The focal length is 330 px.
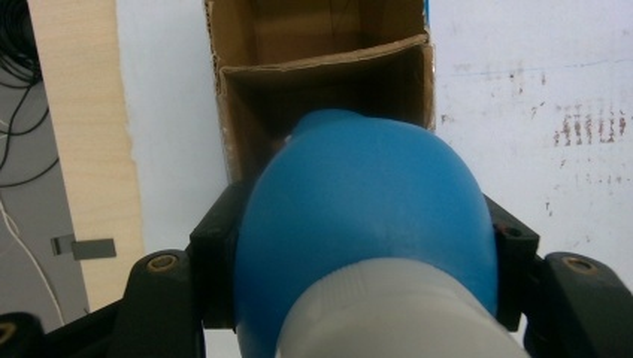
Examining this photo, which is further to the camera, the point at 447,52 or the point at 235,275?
the point at 447,52

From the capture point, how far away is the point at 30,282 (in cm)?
106.8

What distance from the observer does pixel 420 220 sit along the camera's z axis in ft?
0.228

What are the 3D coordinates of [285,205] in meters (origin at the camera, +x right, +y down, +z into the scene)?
(-0.007, 0.006, 0.074)

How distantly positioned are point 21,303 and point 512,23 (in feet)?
4.959

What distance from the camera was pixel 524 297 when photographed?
7.7cm

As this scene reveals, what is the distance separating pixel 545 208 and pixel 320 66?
0.298 metres

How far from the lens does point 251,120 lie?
21.4 cm

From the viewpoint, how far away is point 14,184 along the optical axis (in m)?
1.026

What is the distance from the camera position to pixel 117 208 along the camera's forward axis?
344mm

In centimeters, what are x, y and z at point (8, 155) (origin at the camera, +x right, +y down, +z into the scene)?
(-96.9, -7.5, 101.2)

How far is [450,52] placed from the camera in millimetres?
302

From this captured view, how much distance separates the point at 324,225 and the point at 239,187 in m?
0.051

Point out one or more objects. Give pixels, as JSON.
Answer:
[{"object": "white cap", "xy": [391, 313]}]

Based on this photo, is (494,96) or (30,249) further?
(30,249)

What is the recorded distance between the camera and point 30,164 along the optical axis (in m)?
1.018

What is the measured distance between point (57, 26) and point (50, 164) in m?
0.922

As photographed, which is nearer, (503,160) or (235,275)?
(235,275)
